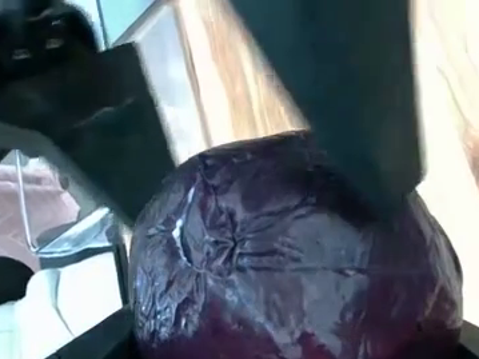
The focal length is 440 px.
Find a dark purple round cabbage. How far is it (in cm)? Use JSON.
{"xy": [298, 294], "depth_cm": 6.3}
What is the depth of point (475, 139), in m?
0.245
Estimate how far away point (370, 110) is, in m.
0.059
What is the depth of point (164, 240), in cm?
7.5
